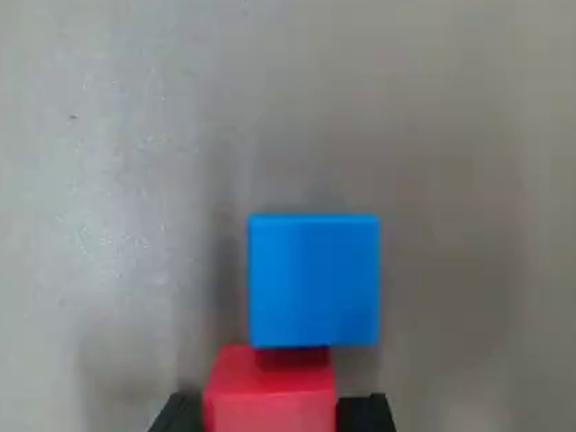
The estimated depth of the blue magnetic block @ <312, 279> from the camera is 13.8 cm.
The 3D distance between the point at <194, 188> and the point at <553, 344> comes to 13.5 cm.
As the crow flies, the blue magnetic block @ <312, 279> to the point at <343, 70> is 7.3 cm.
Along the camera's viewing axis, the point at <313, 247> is 13.8 cm out.
